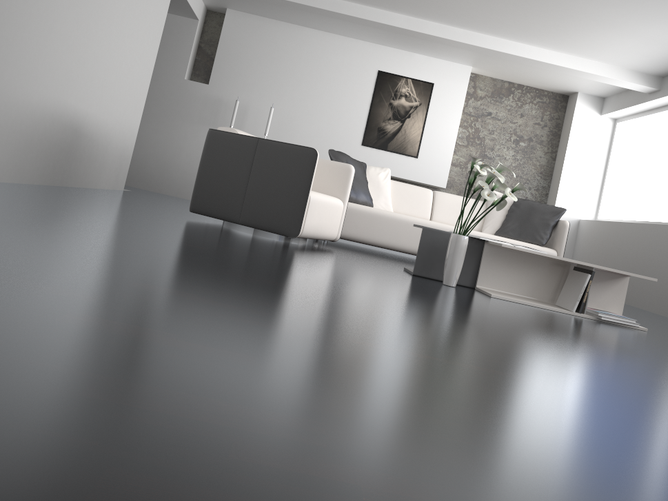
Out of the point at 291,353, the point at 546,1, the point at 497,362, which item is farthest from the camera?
the point at 546,1

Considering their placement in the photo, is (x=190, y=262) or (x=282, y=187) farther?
(x=282, y=187)

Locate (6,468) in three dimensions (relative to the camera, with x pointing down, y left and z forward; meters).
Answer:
(0.20, 0.30, 0.58)

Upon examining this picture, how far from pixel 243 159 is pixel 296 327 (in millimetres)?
2837

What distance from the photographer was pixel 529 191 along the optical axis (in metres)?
8.11

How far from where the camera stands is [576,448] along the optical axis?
105 cm

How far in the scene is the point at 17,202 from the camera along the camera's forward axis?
2.79 meters

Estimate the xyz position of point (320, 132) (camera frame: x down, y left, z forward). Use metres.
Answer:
(-1.50, 0.17, 7.65)

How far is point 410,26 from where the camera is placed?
6.30 metres

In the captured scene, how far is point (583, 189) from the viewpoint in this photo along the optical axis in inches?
310

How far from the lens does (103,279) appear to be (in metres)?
1.52

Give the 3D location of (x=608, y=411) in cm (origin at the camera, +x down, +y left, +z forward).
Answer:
(35, -59, 136)

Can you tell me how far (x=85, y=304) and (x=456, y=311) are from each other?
5.30ft

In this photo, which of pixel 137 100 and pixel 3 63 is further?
pixel 137 100

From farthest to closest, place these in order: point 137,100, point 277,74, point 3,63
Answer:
point 277,74
point 137,100
point 3,63

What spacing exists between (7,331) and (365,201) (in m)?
4.71

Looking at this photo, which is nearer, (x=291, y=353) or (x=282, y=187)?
(x=291, y=353)

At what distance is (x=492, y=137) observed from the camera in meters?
8.04

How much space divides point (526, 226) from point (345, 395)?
5.00m

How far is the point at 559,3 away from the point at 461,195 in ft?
10.8

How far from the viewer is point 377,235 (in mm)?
5321

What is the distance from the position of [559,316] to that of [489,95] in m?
5.33

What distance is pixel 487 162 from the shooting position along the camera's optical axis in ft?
26.4
